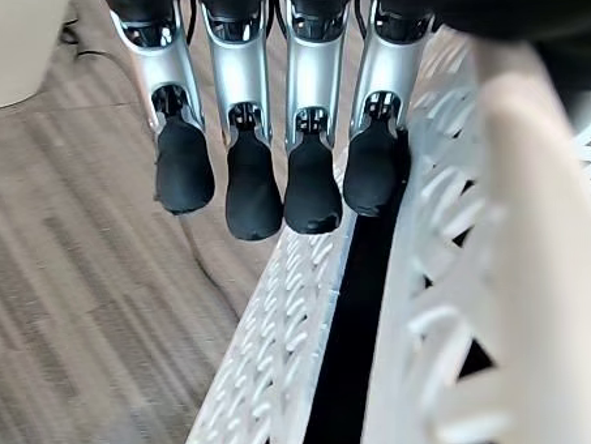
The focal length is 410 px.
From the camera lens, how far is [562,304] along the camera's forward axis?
5.4 cm

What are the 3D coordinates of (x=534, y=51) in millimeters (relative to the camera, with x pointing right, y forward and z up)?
(38, 67, 27)

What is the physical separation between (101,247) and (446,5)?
0.81m

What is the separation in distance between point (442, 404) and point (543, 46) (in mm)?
59

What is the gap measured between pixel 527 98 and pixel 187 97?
3.05 inches

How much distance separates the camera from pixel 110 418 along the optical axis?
0.62 m

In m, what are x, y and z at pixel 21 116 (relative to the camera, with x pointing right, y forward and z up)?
(-0.579, 0.855, 0.222)

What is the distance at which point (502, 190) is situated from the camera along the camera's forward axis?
0.07 m

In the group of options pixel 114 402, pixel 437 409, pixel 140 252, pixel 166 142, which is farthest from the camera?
pixel 140 252

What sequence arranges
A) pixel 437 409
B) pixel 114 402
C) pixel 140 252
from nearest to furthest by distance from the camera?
pixel 437 409 < pixel 114 402 < pixel 140 252

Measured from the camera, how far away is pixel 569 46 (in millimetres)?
64

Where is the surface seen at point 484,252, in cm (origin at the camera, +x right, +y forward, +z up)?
(3.1, 6.8, -0.5)

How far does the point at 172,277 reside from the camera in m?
0.81

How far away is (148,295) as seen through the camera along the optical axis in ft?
2.50

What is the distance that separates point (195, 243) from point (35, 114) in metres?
0.44

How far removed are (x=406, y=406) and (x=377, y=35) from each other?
0.236 feet

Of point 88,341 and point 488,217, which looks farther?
point 88,341

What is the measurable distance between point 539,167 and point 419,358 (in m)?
0.04

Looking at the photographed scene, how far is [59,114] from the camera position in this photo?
2.970 ft

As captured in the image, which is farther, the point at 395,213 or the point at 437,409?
the point at 395,213

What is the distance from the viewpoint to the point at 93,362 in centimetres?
65.2

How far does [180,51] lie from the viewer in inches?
4.02

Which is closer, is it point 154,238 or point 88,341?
point 88,341
